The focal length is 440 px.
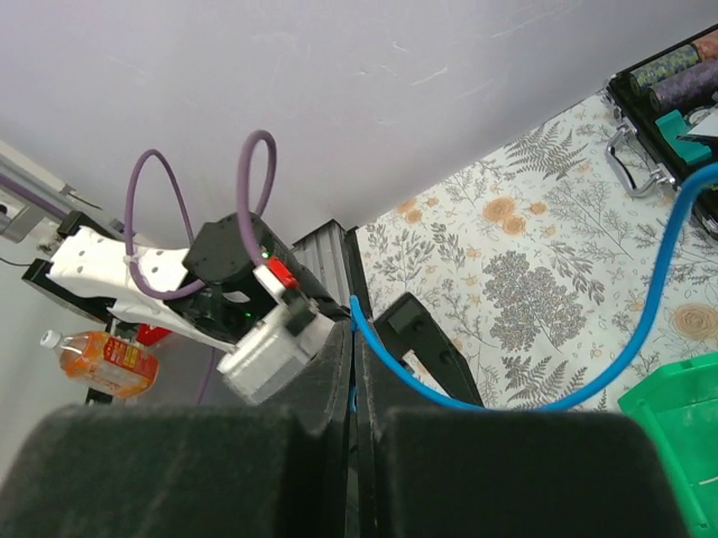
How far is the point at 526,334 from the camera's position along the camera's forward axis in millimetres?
510

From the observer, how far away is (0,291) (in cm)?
203.2

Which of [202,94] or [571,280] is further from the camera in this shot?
[202,94]

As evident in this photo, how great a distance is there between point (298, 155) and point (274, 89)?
0.114 metres

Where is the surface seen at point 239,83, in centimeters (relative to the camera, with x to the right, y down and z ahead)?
(-16.8, -26.8, 61.6)

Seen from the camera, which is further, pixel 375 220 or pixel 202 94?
pixel 375 220

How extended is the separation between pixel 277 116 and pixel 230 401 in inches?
17.98

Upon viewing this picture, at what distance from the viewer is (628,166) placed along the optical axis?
1.811ft

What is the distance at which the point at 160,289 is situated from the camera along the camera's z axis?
15.45 inches

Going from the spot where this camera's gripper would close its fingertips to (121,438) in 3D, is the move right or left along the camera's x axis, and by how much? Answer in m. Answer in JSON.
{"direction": "left", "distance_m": 0.016}

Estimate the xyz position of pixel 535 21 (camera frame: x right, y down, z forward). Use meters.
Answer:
(0.248, -0.355, 0.614)

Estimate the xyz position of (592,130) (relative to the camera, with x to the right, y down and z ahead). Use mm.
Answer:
(329, -202, 616)

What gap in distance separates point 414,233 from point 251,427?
674mm

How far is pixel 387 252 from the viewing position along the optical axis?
27.83 inches

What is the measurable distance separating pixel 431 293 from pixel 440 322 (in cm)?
5.1

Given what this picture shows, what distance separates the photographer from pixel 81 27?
0.536 metres

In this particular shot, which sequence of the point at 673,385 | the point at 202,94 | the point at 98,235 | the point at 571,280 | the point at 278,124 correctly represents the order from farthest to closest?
the point at 278,124 → the point at 202,94 → the point at 571,280 → the point at 98,235 → the point at 673,385

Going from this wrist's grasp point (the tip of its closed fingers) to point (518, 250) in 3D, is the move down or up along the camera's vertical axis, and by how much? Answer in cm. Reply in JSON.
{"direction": "up", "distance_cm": 5.0}

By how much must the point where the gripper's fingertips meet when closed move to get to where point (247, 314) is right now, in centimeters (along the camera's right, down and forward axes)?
(-9.0, 1.4, 20.9)

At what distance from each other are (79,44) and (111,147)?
14.5cm

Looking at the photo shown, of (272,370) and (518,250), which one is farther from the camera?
(518,250)

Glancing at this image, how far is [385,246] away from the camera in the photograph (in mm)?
718

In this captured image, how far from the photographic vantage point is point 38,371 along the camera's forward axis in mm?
2068

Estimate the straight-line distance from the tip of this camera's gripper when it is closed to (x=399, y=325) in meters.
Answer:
0.114

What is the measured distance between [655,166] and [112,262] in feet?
2.023

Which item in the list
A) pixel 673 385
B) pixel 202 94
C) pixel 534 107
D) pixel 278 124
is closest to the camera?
pixel 673 385

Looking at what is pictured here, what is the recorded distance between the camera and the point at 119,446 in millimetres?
32
